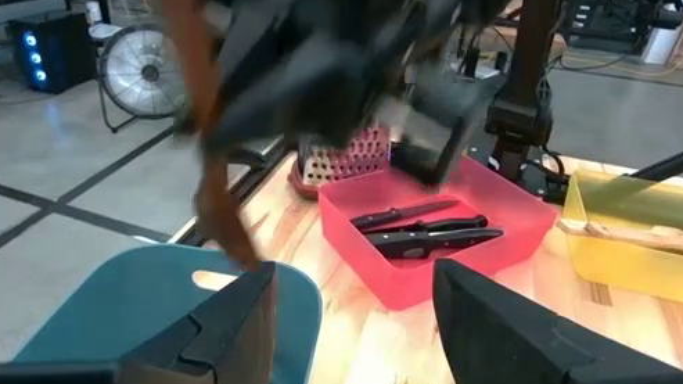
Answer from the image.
Between point 14,63 and point 36,128, the lens is nearest to point 36,128.
The depth of point 359,315 is 0.49 meters.
From point 36,128 to point 320,226 it is 2.87 meters.
Point 568,147 lies at roughly 2.95 meters from the camera.
Judging by eye, point 136,106 is 2.80 meters from the camera.
The camera sees point 649,22 at a depth of 1.65 meters.
The estimated distance from point 14,63 to point 136,106 is 1.55 meters.
